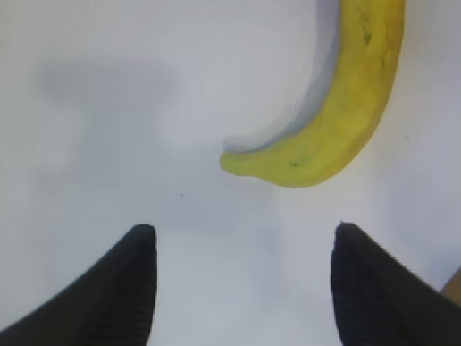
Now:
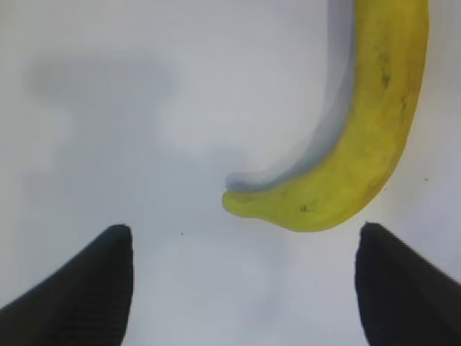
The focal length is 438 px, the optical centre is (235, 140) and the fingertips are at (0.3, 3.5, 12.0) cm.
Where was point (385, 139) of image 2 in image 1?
[367, 95]
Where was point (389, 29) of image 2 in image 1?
out of view
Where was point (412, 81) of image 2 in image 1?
[391, 39]
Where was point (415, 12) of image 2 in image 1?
out of view
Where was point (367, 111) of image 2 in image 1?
[350, 69]
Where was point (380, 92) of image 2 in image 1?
[362, 49]
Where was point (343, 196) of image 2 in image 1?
[330, 150]
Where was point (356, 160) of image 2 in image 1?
[341, 116]
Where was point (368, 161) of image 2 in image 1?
[352, 116]
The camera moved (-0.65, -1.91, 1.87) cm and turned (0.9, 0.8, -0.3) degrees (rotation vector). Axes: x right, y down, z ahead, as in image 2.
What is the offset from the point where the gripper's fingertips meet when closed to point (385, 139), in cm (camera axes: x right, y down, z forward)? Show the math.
In image 1: (367, 95)
Lens distortion: small
Without the rotation = (367, 95) rotated by (-0.9, -0.8, 0.3) degrees = (360, 103)
Disparity in y = 103 - 139 = -36 px
Pixels from centre = 103 - 140 = -37 px
Depth = (focal length × move down - pixels from centre × move ahead) / disparity = (438 × (-1.91) - (-37) × 1.87) / (-36) = (-836.58 - (-69.19)) / (-36) = -767.39 / (-36) = 21.3 cm
Right of the camera = (x - centre x) × depth / focal length = (385 - 235) × 21.3 / 438 = 7.3 cm
Down from the camera = (y - centre y) × depth / focal length = (139 - 140) × 21.3 / 438 = 0.0 cm
From the fingertips = (right, down, depth) - fingertips = (7.3, 0.0, 21.3) - (0.3, 3.5, 12.0) = (7.0, -3.5, 9.3) cm
Between the fingers? no
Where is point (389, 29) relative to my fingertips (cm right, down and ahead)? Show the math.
In image 1: out of view, so can't triangulate
Depth by eye ≈ 20.0 cm
Right of the camera = (x - centre x) × depth / focal length = (389 - 235) × 20.0 / 438 = 7.0 cm
Down from the camera = (y - centre y) × depth / focal length = (29 - 140) × 20.0 / 438 = -5.1 cm
From the fingertips = (right, down, depth) - fingertips = (7.0, -5.1, 20.0) - (0.3, 3.5, 12.0) = (6.7, -8.6, 8.0) cm
Between the fingers? no
